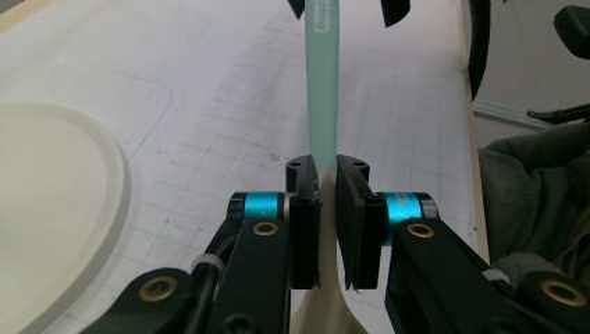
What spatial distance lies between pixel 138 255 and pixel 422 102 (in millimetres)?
282

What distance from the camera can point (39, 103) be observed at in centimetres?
25.8

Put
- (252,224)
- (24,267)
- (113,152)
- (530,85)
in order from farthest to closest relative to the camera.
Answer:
(530,85) → (113,152) → (24,267) → (252,224)

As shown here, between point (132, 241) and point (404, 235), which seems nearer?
point (404, 235)

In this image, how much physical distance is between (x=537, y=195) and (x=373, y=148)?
21.9 centimetres

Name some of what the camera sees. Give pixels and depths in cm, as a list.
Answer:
- handle [323, 84]: 10.0 cm

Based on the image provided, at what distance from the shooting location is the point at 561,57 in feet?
4.93

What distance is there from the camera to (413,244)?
2.54 inches

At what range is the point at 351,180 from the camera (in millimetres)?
85

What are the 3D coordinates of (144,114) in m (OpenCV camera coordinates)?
(-0.137, -0.047, 0.272)

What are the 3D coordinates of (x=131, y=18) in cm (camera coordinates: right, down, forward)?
(-19.9, -18.0, 36.5)

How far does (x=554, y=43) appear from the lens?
62.12 inches

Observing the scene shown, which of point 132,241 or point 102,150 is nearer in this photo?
point 132,241

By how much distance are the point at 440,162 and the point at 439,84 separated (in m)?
0.11

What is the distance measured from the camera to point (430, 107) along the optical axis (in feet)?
0.98

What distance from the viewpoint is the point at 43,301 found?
0.17 metres

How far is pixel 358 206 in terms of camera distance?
7.5 cm

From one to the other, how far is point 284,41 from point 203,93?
0.406ft
